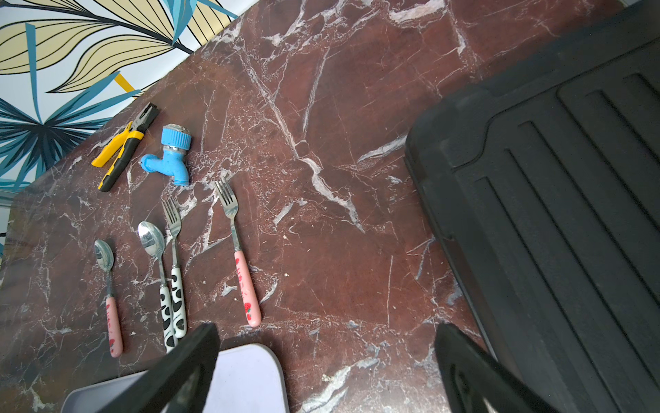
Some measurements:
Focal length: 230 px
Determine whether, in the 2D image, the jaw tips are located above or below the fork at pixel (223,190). below
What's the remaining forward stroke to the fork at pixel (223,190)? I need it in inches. 9.0
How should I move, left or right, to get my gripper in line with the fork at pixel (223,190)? left
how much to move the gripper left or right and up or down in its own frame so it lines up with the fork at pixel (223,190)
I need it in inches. left by 5.6, down by 1.5
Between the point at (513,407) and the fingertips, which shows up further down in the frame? the point at (513,407)
